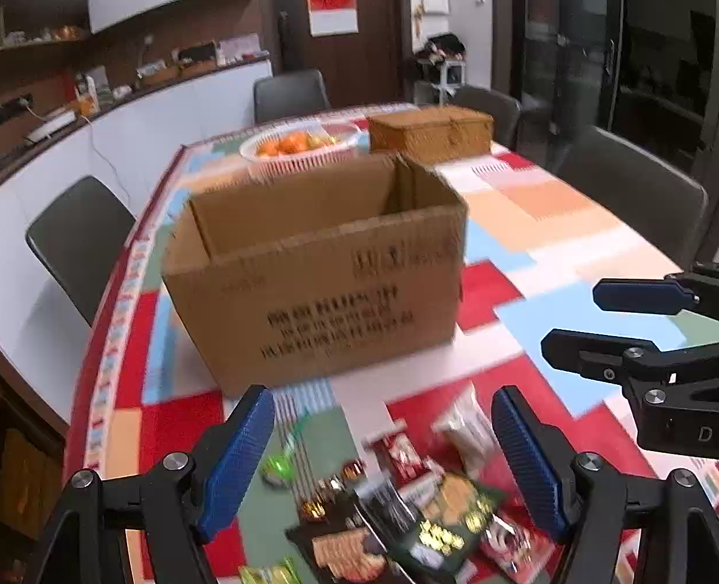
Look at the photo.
The surface at (261, 46) from the surface at (514, 7), distance (m)?
1.54 m.

At what distance from the camera does the surface at (377, 16) appear (m)?
2.01 m.

Please tell me the depth of the surface at (229, 379) as seen from the camera. Report lengths in m.
0.30 m.

Is the surface at (261, 46) at a shallower depth than the surface at (514, 7)?
No.

